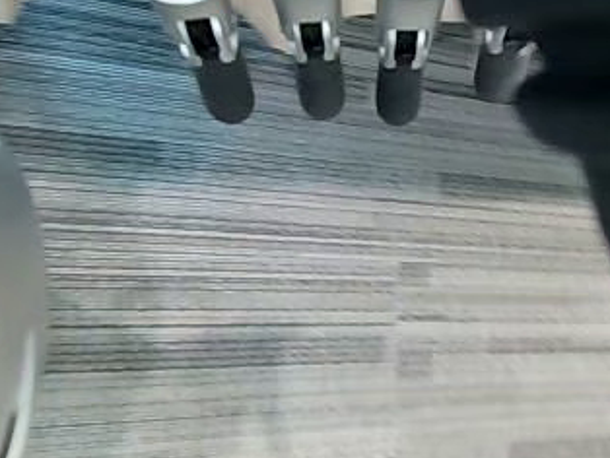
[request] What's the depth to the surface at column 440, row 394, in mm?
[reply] About 629 mm
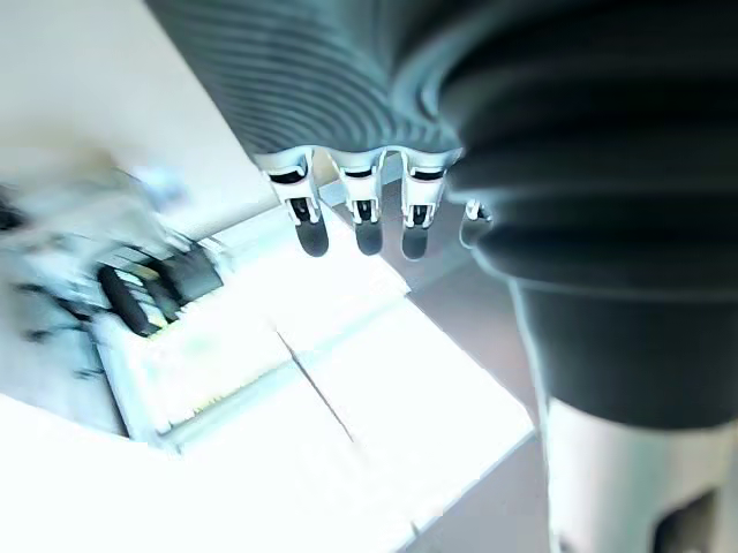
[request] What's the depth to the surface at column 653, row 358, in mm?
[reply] About 63 mm
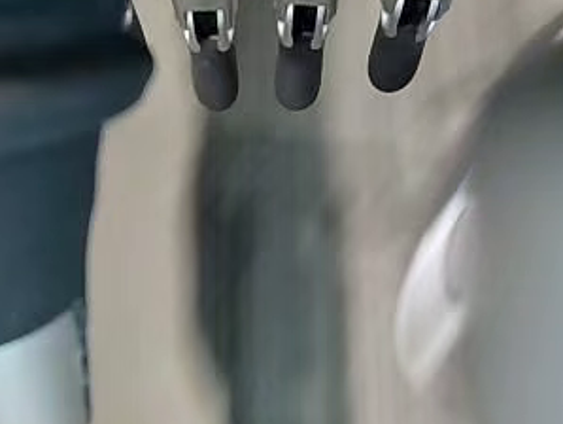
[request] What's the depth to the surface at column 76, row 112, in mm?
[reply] About 55 mm
